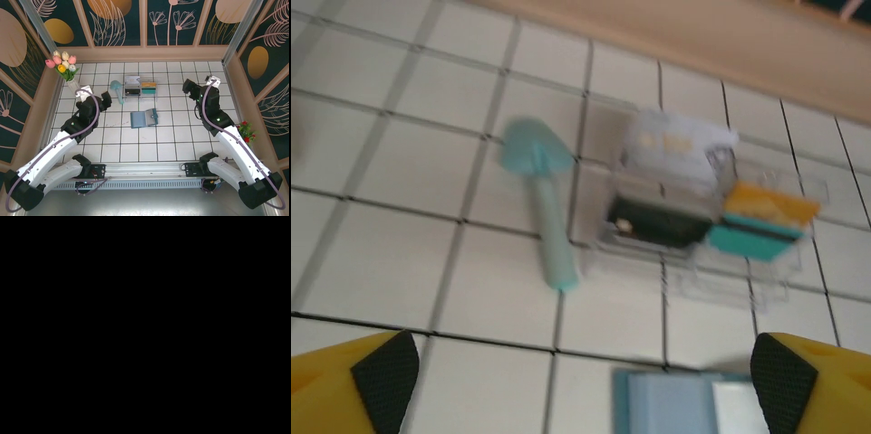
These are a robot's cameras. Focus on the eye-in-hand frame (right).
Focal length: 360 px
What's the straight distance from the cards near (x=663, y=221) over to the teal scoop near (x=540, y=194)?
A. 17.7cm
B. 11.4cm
B. 11.4cm
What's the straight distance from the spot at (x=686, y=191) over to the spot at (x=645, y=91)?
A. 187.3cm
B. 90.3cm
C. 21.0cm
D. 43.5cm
C. 21.0cm
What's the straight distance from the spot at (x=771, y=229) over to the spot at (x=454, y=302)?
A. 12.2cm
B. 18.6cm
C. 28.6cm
C. 28.6cm
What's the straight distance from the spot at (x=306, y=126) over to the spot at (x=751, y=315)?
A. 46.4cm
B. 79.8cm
A. 46.4cm
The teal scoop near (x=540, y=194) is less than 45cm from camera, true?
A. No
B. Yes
B. Yes
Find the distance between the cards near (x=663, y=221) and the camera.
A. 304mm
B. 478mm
A. 304mm
